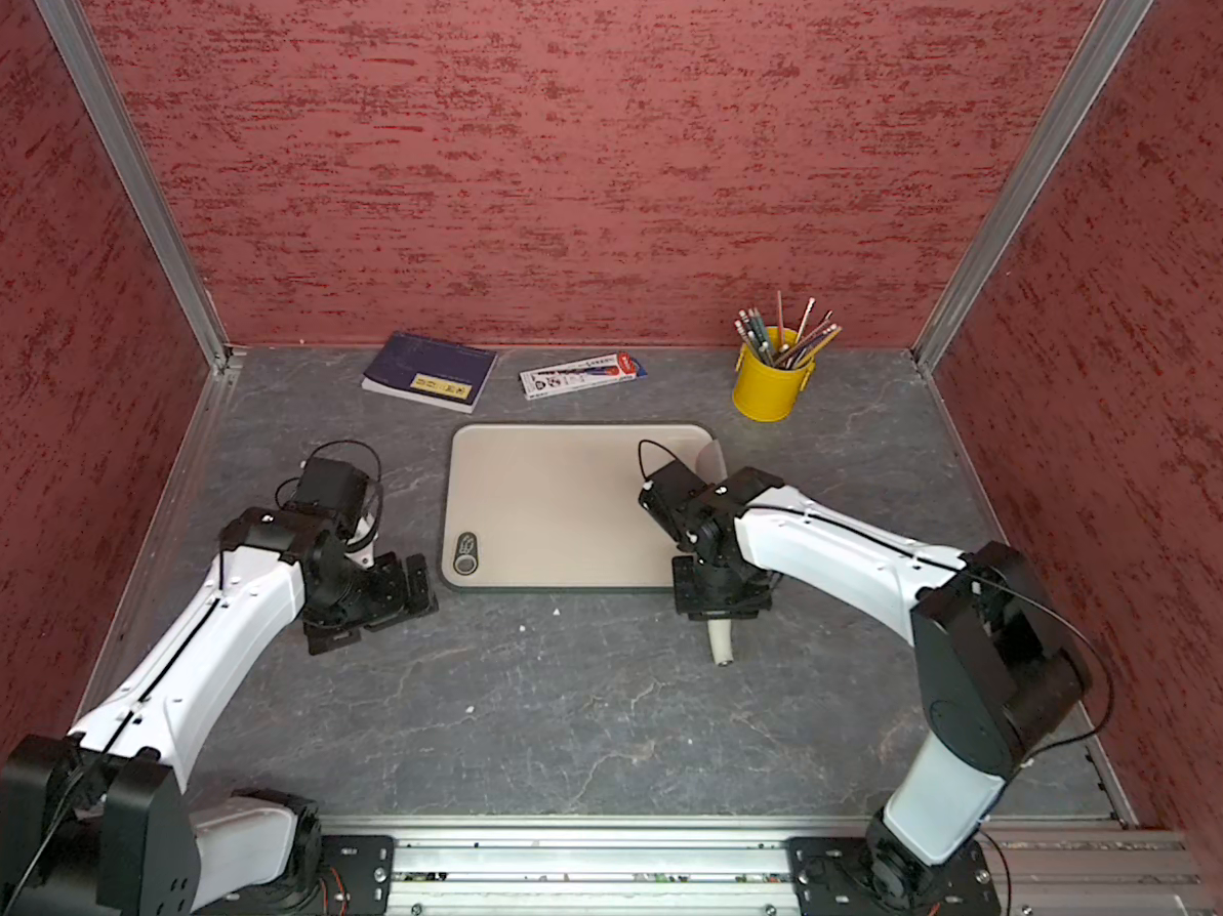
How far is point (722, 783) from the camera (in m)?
0.818
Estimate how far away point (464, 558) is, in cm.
98.5
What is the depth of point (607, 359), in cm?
119.9
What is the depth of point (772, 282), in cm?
117.0
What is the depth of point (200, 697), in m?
0.466
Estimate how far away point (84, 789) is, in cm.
44.4
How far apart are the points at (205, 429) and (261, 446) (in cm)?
12.8
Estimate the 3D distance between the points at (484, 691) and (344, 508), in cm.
32.7
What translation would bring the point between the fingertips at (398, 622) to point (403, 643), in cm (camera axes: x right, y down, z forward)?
-1.1, 5.1, 8.8
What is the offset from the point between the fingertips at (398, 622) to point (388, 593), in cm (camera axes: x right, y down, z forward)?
0.7, -5.3, -8.8
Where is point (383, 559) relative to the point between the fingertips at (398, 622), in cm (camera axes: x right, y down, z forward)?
-0.1, -8.3, -7.1
